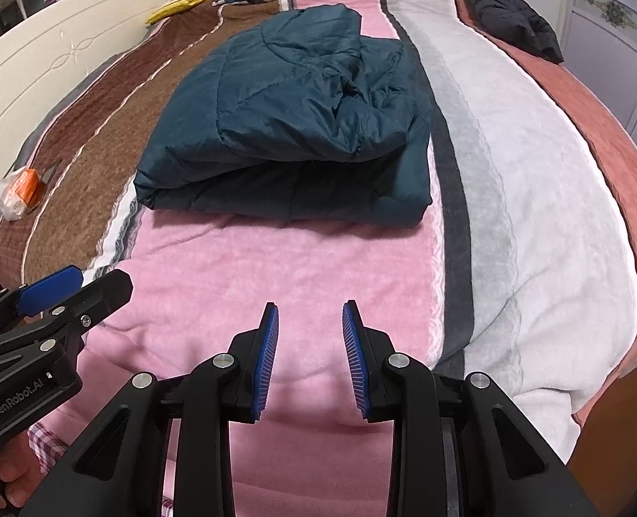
(1) Work out how far the spot at (399, 274) is from the camera's viewpoint.
A) 22.0 cm
B) 38.4 cm
Solution: A) 22.0 cm
(2) Please tell me the depth of the spot at (508, 239) as seen from the camera.
A) 12.4 cm
B) 6.9 cm
C) 22.2 cm
Solution: C) 22.2 cm
(3) Can you tell how far the spot at (352, 187) is from the camera?
A) 4.9 cm
B) 48.5 cm
C) 22.6 cm
D) 10.5 cm
Solution: C) 22.6 cm
(4) please estimate depth for the spot at (179, 413)
A) 6.5 cm
B) 3.3 cm
Solution: A) 6.5 cm
(5) If I'm looking through this camera, how far away is the spot at (366, 369)?
A) 31.2 cm
B) 15.7 cm
C) 7.9 cm
D) 62.1 cm
Solution: C) 7.9 cm
(6) How far into the scene is the spot at (118, 124), counting from the camera?
A) 42.0 cm
B) 22.7 cm
Solution: A) 42.0 cm
(7) the depth at the spot at (145, 243)?
A) 26.4 cm
B) 48.8 cm
Solution: A) 26.4 cm
